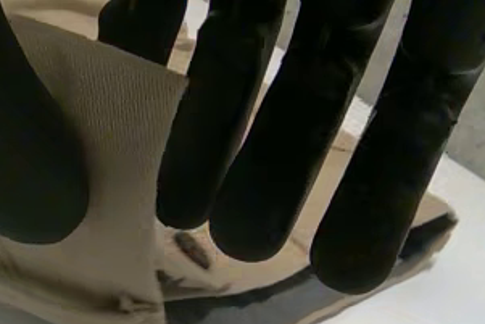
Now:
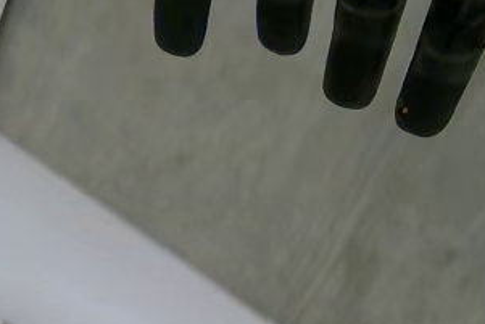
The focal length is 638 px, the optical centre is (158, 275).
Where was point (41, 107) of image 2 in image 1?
out of view
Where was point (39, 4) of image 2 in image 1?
out of view
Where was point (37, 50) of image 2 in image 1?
out of view
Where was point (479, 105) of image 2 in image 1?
out of view
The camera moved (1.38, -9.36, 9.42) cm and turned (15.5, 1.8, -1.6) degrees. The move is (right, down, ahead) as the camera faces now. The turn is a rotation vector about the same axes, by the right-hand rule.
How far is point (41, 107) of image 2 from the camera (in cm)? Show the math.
Same point in image 1: out of view, so can't triangulate
Depth ≈ 86.6 cm
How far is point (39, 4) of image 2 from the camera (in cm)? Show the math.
Same point in image 1: out of view, so can't triangulate
Depth ≈ 86.1 cm
